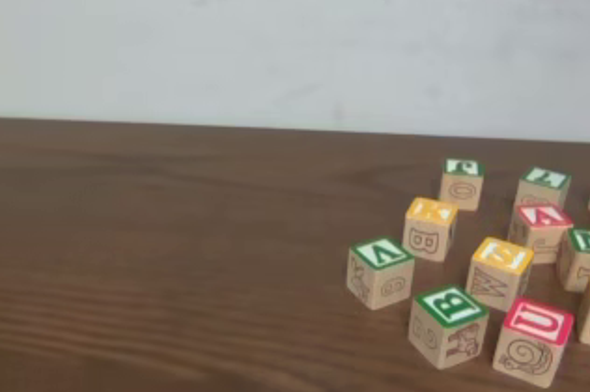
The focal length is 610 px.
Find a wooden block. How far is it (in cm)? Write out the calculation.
Pixel: (536, 331)
Edges: (520, 378), (545, 305)
Apparent size = √((545 − 520)² + (378 − 305)²) = 77 px
Real size ≈ 4.1 cm
Distance = focal length × real size / apparent size = 610 × 4.1 / 77 = 32.5 cm
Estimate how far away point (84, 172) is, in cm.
56.0
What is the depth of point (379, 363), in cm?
33.8
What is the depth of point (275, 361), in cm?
34.3
